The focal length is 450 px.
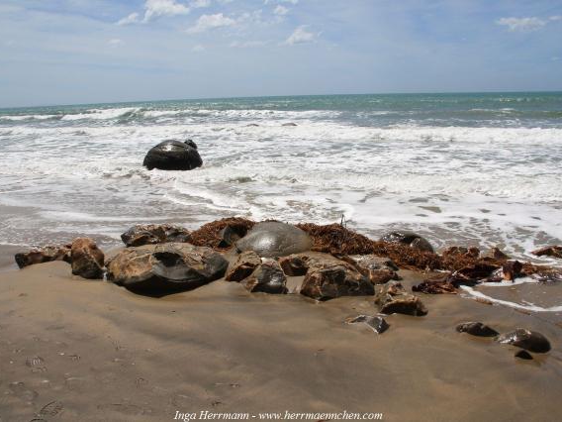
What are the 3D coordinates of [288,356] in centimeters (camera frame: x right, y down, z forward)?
(5, 89, 276)

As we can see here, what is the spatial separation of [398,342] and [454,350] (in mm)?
357

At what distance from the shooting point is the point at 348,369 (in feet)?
8.61

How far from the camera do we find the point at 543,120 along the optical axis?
2138 cm

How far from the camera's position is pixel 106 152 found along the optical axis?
14.4 meters

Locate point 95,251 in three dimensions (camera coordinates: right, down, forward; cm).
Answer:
(-181, 39, 436)

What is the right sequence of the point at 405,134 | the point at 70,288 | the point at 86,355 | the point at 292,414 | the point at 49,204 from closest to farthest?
1. the point at 292,414
2. the point at 86,355
3. the point at 70,288
4. the point at 49,204
5. the point at 405,134

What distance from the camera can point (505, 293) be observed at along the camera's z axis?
407 centimetres

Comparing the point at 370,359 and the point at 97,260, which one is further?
the point at 97,260

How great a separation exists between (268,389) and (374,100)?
5491cm

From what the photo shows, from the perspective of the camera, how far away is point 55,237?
5.66m

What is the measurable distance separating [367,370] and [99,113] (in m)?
42.4

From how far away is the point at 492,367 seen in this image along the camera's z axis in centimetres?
274

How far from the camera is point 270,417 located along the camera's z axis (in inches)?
85.2

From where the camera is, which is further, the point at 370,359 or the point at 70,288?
the point at 70,288

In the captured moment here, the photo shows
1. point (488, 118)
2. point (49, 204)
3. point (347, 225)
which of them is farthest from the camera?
point (488, 118)

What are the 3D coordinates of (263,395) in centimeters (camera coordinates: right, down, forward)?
(-9, 96, 233)

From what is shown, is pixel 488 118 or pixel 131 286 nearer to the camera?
pixel 131 286

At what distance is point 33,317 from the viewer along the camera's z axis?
3121 mm

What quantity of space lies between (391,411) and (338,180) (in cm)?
708

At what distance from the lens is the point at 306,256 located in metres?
4.59

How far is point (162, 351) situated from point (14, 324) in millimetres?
1098

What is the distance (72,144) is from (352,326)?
16.3 m
